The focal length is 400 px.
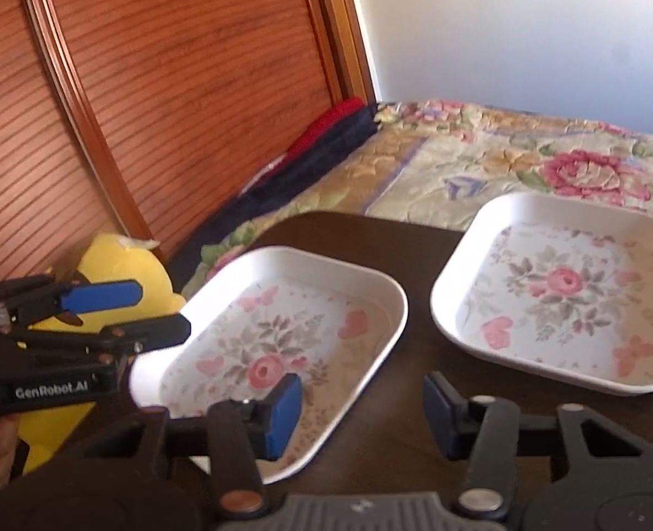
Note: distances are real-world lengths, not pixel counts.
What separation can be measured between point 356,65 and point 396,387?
1985 millimetres

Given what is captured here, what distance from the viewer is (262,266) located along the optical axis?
27.0cm

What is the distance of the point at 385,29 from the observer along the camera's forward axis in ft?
5.798

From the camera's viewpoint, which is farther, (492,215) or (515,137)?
(515,137)

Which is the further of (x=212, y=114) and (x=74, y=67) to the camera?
(x=212, y=114)

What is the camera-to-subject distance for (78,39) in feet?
1.724

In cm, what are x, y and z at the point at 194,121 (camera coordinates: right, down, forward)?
(-27.6, -29.7, 76.9)

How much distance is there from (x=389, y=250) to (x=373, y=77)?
1.977m

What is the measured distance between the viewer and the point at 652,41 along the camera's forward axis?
3.441 ft

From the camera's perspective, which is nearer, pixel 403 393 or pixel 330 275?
pixel 403 393

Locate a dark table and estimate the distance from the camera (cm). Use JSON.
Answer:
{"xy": [406, 421], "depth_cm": 17.3}

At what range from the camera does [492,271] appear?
23.2 cm

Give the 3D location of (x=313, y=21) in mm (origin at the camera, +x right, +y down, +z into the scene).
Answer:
(-48, -651, 940)

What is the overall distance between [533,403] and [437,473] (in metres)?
0.055

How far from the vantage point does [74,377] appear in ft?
0.438

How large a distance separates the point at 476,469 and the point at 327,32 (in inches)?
44.57

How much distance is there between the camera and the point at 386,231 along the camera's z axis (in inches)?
11.57

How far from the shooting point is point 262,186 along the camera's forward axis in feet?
2.810
